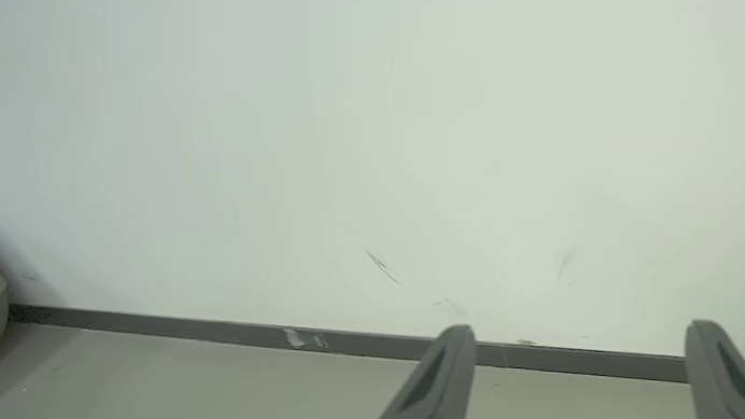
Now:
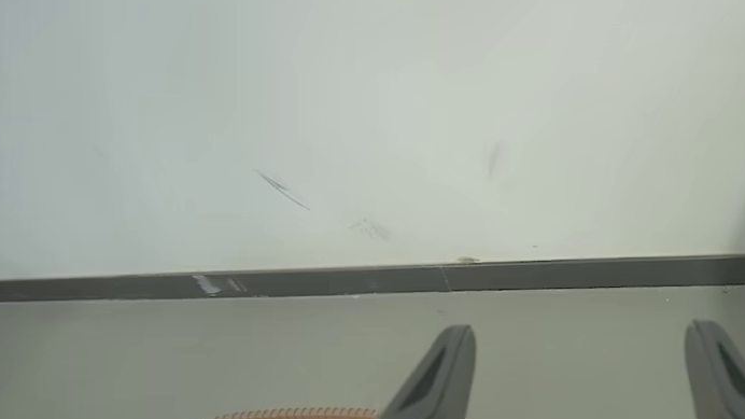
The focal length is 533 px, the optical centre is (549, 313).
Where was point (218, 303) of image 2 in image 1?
[300, 355]
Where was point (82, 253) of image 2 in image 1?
[190, 299]
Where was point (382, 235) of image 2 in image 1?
[458, 314]
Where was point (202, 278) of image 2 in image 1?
[292, 332]
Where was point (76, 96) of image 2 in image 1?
[233, 177]
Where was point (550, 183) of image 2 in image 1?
[609, 288]
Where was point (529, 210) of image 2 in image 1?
[587, 307]
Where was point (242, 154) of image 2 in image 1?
[358, 237]
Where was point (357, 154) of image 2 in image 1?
[453, 248]
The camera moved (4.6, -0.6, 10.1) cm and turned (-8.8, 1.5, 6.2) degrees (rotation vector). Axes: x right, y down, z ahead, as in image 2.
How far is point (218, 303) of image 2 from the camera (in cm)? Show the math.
Match in image 1: (300, 355)
Lens distortion: small
Without the rotation = (300, 355) rotated by (8.8, -1.5, -6.2) degrees = (286, 301)
Shift in x = 286 - 218 = 68 px
Pixels from centre = 286 - 549 = -263 px
Depth = (focal length * move right - pixels from centre * move ahead) / shift = (533 * 4.6 - (-263) * 10.1) / 68 = (2451.8 - (-2656.3)) / 68 = 5108.1 / 68 = 75.1 cm
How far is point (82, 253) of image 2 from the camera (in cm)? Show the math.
Match in image 1: (190, 299)
Lens distortion: too large to triangulate
Depth ~ 72.9 cm
